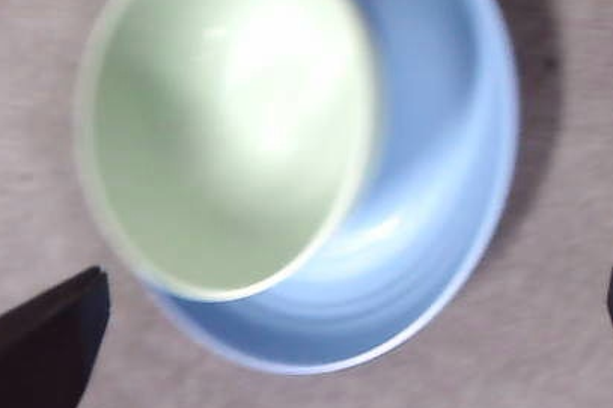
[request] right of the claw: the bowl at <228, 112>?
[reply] Nope
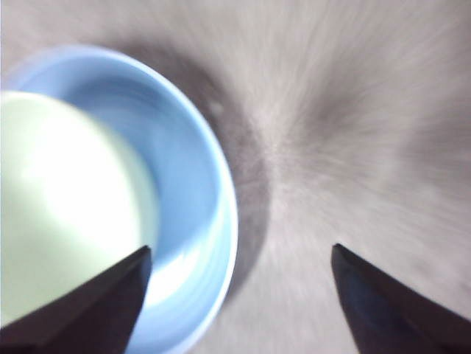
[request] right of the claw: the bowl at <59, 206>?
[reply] Nope
